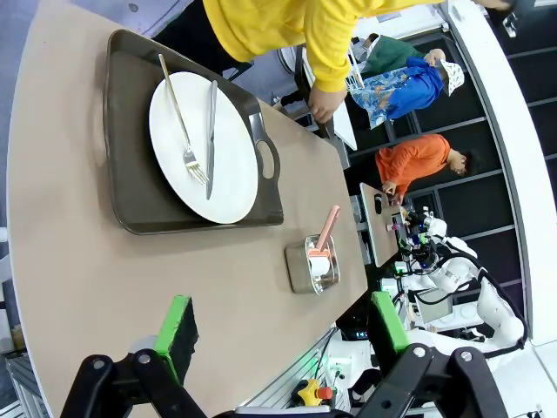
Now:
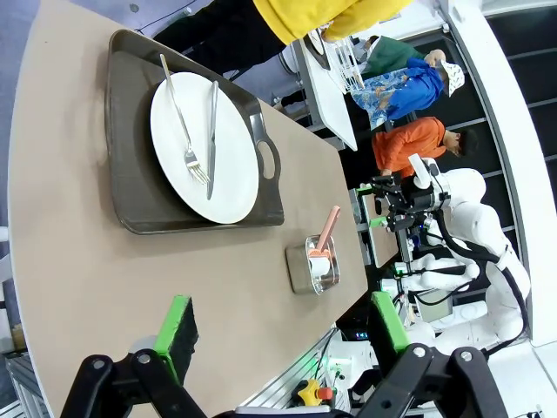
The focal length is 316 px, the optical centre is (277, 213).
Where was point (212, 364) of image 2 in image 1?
[212, 364]
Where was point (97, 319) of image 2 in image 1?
[97, 319]
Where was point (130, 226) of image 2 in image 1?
[129, 227]
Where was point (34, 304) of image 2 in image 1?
[33, 305]
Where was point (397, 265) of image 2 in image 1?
[397, 264]
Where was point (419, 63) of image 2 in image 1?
[418, 62]
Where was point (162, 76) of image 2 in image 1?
[161, 76]
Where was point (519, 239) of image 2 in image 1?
[519, 238]
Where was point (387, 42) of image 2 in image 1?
[387, 41]
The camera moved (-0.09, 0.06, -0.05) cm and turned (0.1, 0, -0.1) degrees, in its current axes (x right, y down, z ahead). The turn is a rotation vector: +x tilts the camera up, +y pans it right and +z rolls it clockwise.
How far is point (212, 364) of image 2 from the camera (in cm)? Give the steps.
Match in image 1: (212, 364)
Lens distortion: too large to triangulate
Depth ≈ 40.3 cm
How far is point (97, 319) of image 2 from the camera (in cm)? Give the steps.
Match in image 1: (97, 319)
Lens distortion: too large to triangulate
Depth ≈ 27.6 cm
